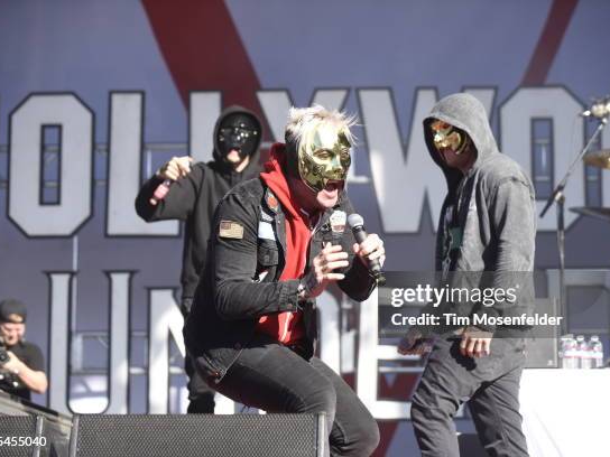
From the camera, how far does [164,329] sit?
13.3 meters

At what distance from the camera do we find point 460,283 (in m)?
7.93

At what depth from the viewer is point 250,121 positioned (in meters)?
10.8

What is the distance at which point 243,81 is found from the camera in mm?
13686

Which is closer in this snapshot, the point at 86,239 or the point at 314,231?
the point at 314,231

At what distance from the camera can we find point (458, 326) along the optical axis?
7832mm

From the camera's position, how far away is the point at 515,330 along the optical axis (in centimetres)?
788

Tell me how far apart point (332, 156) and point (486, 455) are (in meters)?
2.63

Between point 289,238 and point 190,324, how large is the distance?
1.47ft

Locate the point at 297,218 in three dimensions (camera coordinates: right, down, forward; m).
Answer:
(-0.02, -0.03, 6.85)

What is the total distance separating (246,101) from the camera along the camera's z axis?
13629mm

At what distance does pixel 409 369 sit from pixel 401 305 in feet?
13.7

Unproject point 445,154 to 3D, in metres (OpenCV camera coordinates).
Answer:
(0.58, -0.31, 8.42)

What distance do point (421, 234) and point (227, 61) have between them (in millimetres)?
1765

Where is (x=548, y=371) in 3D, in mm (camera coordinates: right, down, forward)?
(1093, 641, 9159)

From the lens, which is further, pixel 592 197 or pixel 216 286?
pixel 592 197

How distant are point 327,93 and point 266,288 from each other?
7141 mm

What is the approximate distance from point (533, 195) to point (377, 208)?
5.32 m

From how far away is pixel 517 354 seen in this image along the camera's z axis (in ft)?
26.0

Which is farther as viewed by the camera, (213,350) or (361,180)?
(361,180)

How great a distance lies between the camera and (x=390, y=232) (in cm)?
1338
